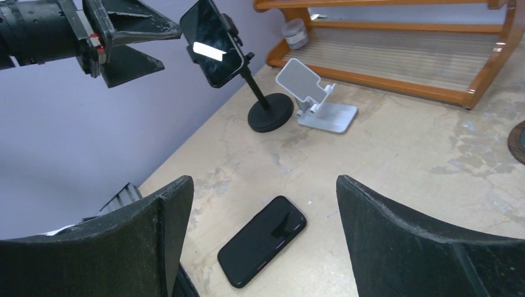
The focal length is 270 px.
Query: Work out how far the black phone at (276, 225) is from the camera's viewpoint.
Result: 0.427 metres.
Query: what is distance of the white folding stand at (329, 117) to the camera
Result: 0.524 metres.
Query: Before I go further, how long is the black phone at (276, 225)?
Result: 0.152 metres.
